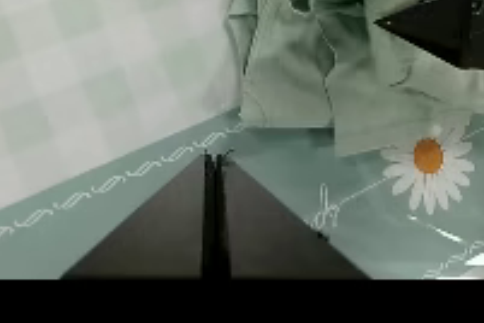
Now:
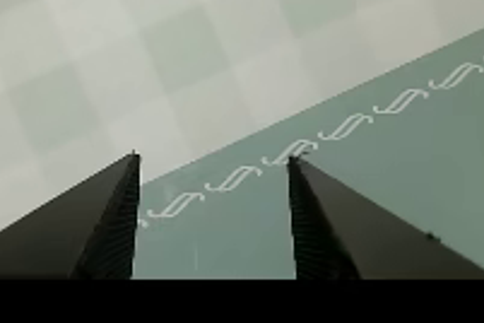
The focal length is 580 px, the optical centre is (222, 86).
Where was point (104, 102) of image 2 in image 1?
[140, 92]
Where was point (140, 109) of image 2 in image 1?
[160, 97]
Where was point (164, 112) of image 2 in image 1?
[174, 99]
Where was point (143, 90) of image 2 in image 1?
[162, 86]
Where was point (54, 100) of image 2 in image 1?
[110, 89]
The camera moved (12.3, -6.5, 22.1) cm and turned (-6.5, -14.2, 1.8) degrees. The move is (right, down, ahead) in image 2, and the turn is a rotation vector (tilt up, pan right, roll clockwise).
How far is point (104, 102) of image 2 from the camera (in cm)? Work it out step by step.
In image 1: (140, 92)
Lens distortion: small
Without the rotation = (140, 92) rotated by (6.5, 14.2, -1.8) degrees = (284, 26)
Shift in x = 284 - 104 = 180 px
Pixels from centre = 284 - 222 = 62 px
Depth = (focal length * move right - pixels from centre * move ahead) / shift = (580 * 12.3 - 62 * 22.1) / 180 = (7134 - 1370.2) / 180 = 5763.8 / 180 = 32.0 cm
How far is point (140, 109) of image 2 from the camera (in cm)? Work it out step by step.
In image 1: (160, 97)
Lens distortion: small
Without the rotation = (160, 97) rotated by (6.5, 14.2, -1.8) degrees = (304, 30)
Shift in x = 304 - 140 = 164 px
Pixels from centre = 304 - 222 = 82 px
Depth = (focal length * move right - pixels from centre * move ahead) / shift = (580 * 12.3 - 82 * 22.1) / 164 = (7134 - 1812.2) / 164 = 5321.8 / 164 = 32.5 cm
